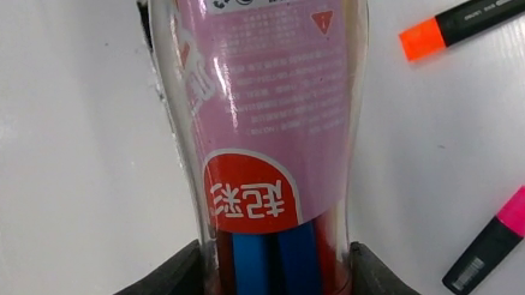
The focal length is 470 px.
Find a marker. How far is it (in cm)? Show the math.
Pixel: (501, 5)
Edge pixels: (463, 4), (476, 32)
Apparent span = √((476 − 463)² + (32 − 4)²) = 31 px
True span ≈ 2.4 cm
Distance from the camera = focal length × true span / apparent span = 470 × 2.4 / 31 = 36.4 cm
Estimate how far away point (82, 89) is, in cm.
57.4
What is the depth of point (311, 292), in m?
0.120
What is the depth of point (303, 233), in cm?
11.3
